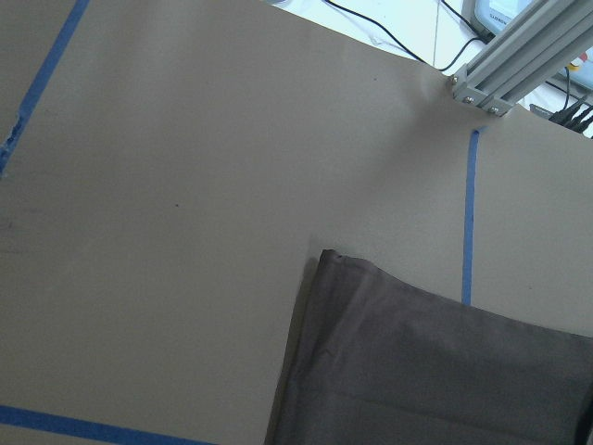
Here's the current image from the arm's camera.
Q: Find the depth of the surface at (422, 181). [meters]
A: roughly 0.425 m
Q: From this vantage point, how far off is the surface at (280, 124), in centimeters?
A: roughly 39.5 cm
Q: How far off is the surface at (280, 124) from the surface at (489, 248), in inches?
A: roughly 9.3 in
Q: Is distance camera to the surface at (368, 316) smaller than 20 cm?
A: no
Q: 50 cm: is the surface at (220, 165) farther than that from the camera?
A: no
